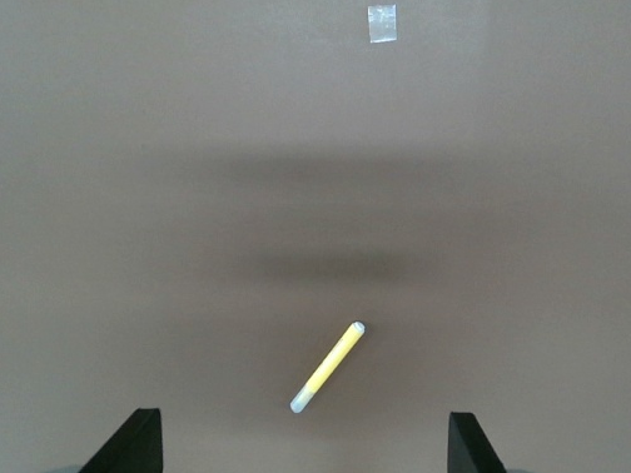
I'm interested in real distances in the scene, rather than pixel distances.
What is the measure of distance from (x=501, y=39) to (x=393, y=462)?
18.87 inches

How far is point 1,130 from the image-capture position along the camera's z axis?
0.483 m

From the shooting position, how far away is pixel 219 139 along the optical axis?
18.48 inches

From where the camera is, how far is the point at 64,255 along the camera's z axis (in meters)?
0.522

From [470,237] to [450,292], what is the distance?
63 millimetres

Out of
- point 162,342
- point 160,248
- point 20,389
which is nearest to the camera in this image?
point 160,248

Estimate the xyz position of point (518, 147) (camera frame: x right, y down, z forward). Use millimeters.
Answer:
(192, -84, 449)

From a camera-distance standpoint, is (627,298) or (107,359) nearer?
(627,298)

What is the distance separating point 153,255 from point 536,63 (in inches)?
16.40

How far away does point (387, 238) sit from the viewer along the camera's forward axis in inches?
19.21

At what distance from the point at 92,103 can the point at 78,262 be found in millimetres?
168

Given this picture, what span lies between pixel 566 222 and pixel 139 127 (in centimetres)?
42.6

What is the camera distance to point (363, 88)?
44.3 cm

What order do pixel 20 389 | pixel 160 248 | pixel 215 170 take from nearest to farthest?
1. pixel 215 170
2. pixel 160 248
3. pixel 20 389

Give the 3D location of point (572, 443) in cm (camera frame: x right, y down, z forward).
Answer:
(30.1, 24.3, 55.0)

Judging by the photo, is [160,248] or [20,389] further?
[20,389]

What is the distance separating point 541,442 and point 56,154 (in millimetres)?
615

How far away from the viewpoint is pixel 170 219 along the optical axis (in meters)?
0.500

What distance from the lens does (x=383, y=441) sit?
56.9 centimetres

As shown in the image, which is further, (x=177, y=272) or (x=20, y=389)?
(x=20, y=389)

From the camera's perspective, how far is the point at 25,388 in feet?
1.912

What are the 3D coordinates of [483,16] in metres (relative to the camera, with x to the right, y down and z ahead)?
(0.147, -0.192, 0.415)

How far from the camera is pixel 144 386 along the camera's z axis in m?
0.569
